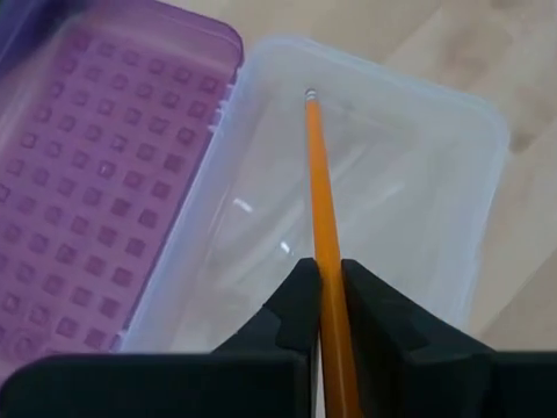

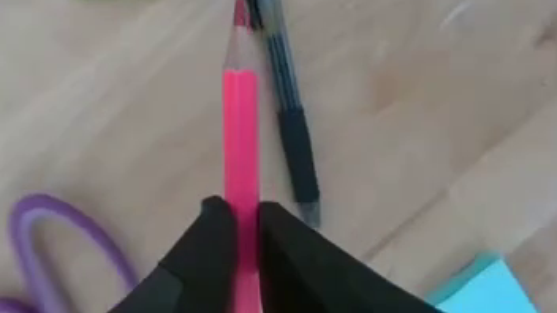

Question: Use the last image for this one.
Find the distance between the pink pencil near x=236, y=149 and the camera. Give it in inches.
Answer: 3.9 inches

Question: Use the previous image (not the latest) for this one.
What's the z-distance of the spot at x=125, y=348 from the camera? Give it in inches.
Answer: 7.5 inches

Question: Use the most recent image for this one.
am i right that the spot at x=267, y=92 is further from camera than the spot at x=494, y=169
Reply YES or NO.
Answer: NO

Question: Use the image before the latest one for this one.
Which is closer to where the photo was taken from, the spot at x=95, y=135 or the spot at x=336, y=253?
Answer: the spot at x=336, y=253

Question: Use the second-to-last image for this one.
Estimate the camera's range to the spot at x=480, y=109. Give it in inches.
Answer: 8.2 inches

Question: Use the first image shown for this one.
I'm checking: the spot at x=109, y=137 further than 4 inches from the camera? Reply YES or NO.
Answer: YES

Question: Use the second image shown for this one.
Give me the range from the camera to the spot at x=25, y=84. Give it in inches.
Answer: 7.1 inches

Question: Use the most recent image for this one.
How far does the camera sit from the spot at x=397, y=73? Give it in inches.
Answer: 8.8 inches

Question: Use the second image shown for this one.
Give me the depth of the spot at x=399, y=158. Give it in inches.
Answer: 9.1 inches

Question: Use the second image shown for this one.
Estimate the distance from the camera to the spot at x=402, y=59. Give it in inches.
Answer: 8.8 inches

